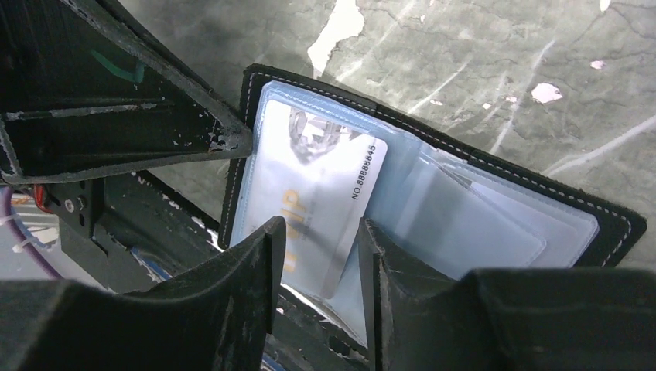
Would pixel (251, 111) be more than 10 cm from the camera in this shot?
yes

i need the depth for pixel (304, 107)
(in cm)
about 13.8 cm

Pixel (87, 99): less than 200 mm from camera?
yes

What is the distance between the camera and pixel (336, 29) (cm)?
about 13.8 cm

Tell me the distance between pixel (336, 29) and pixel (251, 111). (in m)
about 0.051 m

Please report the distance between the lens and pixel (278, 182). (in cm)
about 15.2 cm

